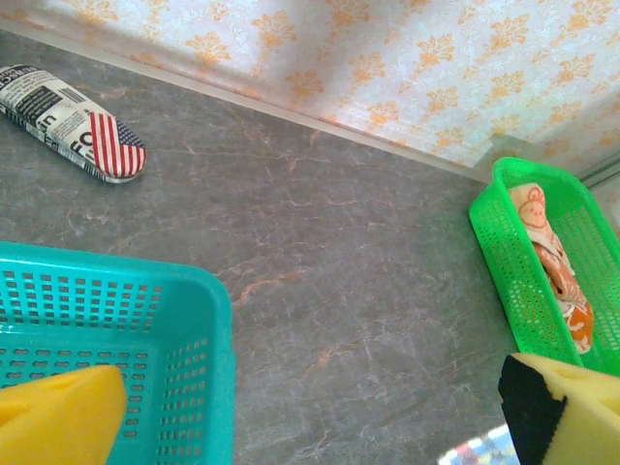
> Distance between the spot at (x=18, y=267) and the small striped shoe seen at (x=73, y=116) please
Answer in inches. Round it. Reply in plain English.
About 8 in, straight-line.
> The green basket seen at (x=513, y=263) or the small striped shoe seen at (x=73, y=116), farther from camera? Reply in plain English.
The green basket is the farther one.
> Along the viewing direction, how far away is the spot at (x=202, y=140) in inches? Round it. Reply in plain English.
19 in from the camera.
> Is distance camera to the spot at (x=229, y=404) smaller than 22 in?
Yes.
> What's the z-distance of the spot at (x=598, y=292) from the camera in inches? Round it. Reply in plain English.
Approximately 26 in.
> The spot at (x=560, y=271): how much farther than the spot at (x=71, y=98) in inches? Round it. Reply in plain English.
Approximately 7 in.
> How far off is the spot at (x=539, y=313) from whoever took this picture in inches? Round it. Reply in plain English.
It's about 20 in away.
